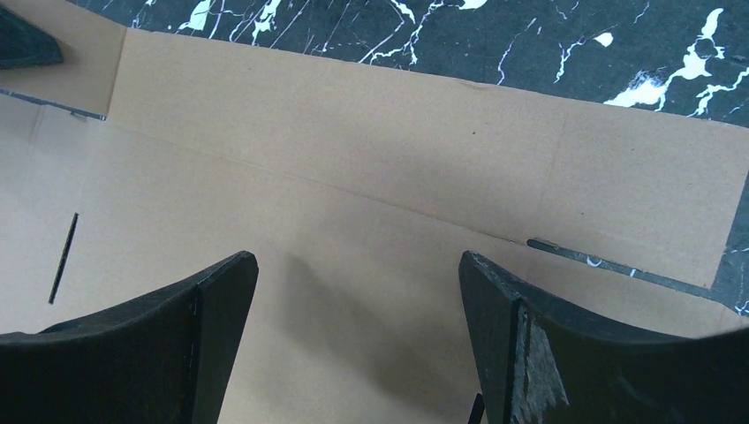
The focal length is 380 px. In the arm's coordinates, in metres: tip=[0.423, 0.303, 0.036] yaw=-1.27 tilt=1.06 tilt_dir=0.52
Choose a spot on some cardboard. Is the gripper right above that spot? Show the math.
Cardboard: pixel (310, 161)
Where the gripper would land: (373, 262)
Gap right in the image ≈ -0.032 m
Gap up in the image ≈ 0.049 m
Image right, in the arm's axes = (cos(yaw), sin(yaw)) = (cos(-1.27), sin(-1.27)) = (0.296, -0.955)
Image up, in the arm's axes = (-sin(yaw), cos(yaw)) = (0.955, 0.296)
Move = gap right · image right + gap up · image up = -0.032 · (0.296, -0.955) + 0.049 · (0.955, 0.296) = (0.037, 0.045) m
New position = tip + move = (0.423, 0.303) + (0.037, 0.045) = (0.460, 0.348) m
Distance to move = √(0.037² + 0.045²) = 0.058 m
Lined up (within 0.02 m)? 0.058 ≥ 0.02, so no
